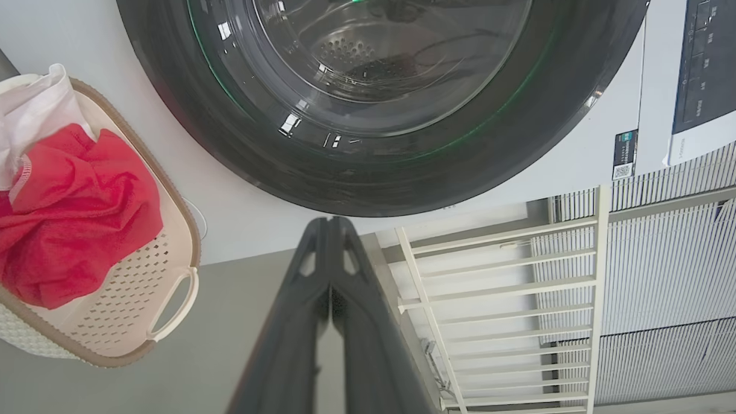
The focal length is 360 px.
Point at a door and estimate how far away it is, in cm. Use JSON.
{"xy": [165, 94], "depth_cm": 40.4}
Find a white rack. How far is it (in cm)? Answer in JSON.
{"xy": [512, 290], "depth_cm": 167.4}
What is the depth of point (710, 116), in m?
0.397
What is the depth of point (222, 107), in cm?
40.7
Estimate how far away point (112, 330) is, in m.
0.434
